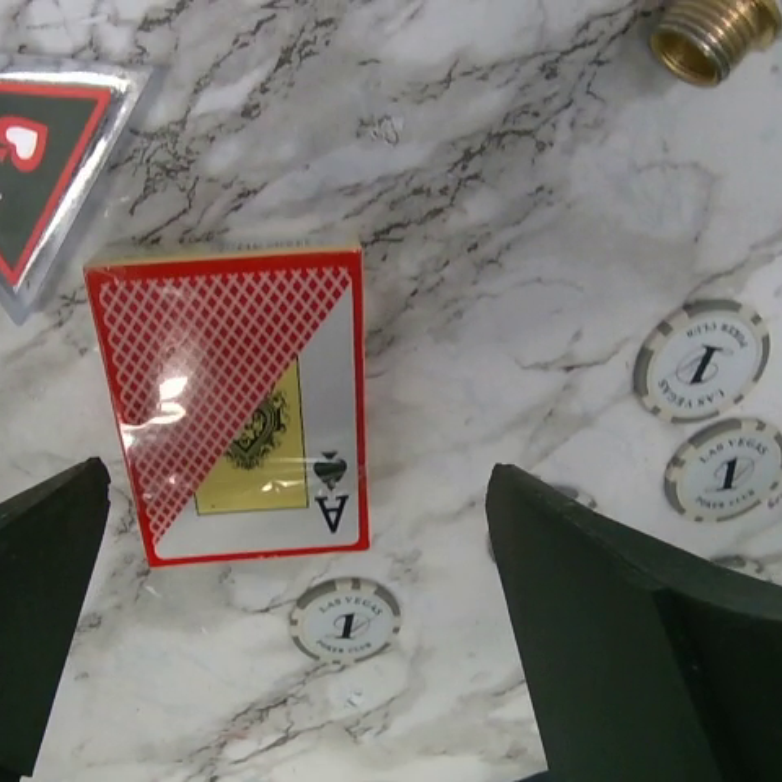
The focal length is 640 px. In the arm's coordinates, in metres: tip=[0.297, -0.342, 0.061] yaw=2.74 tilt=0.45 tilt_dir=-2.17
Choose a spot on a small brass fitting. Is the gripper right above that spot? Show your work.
Small brass fitting: pixel (701, 39)
Spot straight below the gripper: (292, 434)
Gap right in the image ~ 0.088 m
Gap up in the image ~ 0.092 m
Image right, in the arm's axes = (cos(yaw), sin(yaw)) = (cos(2.74), sin(2.74)) = (-0.920, 0.391)
Image up, in the arm's axes = (-sin(yaw), cos(yaw)) = (-0.391, -0.920)
Move = gap right * image right + gap up * image up = 0.088 * (-0.920, 0.391) + 0.092 * (-0.391, -0.920) = (-0.117, -0.050) m
Goal = tip + move = (0.297, -0.342) + (-0.117, -0.050) = (0.180, -0.392) m
Length of the move = sqrt((-0.117)**2 + (-0.050)**2) = 0.127 m
Lined up (within 0.02 m)? 0.127 >= 0.02, so no
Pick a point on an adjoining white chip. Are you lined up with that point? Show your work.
Adjoining white chip: pixel (701, 362)
Spot straight below the gripper: (292, 434)
Gap right in the image ~ 0.124 m
Gap up in the image ~ 0.009 m
Image right, in the arm's axes = (cos(yaw), sin(yaw)) = (cos(2.74), sin(2.74)) = (-0.920, 0.391)
Image up, in the arm's axes = (-sin(yaw), cos(yaw)) = (-0.391, -0.920)
Move = gap right * image right + gap up * image up = 0.124 * (-0.920, 0.391) + 0.009 * (-0.391, -0.920) = (-0.118, 0.040) m
Goal = tip + move = (0.297, -0.342) + (-0.118, 0.040) = (0.179, -0.302) m
Length of the move = sqrt((-0.118)**2 + 0.040**2) = 0.125 m
Lined up (within 0.02 m)? 0.125 >= 0.02, so no
